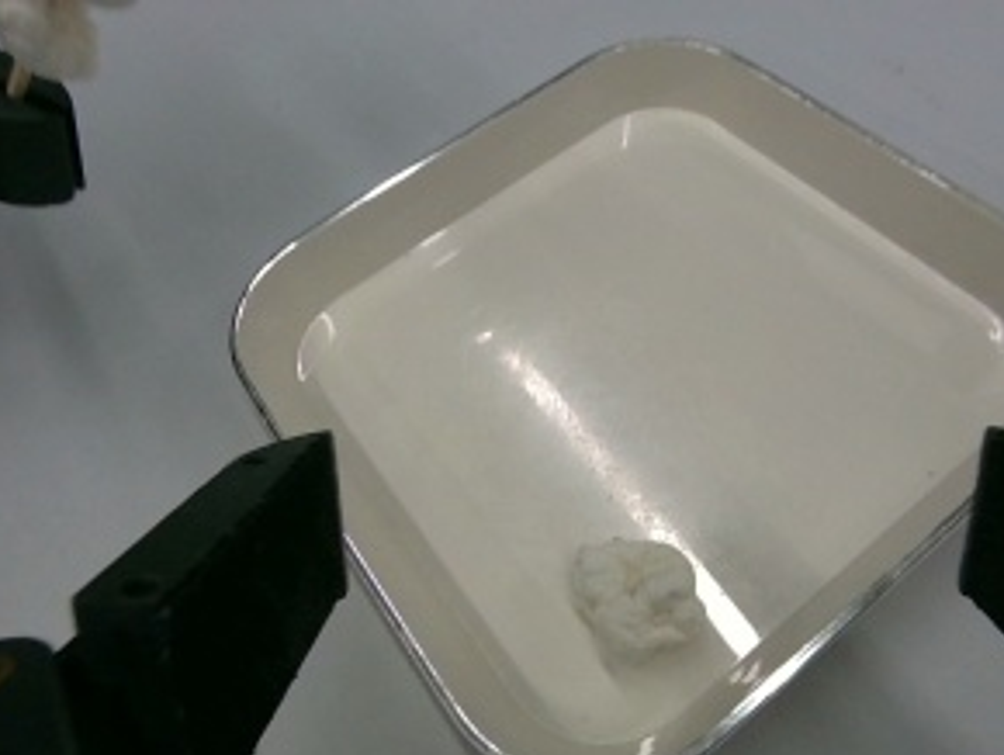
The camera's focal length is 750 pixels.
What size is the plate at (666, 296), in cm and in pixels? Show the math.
Actual span: about 15.0 cm
Edges: (367, 582), (965, 192)
Apparent span = sqrt((965 - 367)^2 + (582 - 192)^2) = 714 px
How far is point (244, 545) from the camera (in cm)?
7.2
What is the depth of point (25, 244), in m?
0.228
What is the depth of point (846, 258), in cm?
18.0
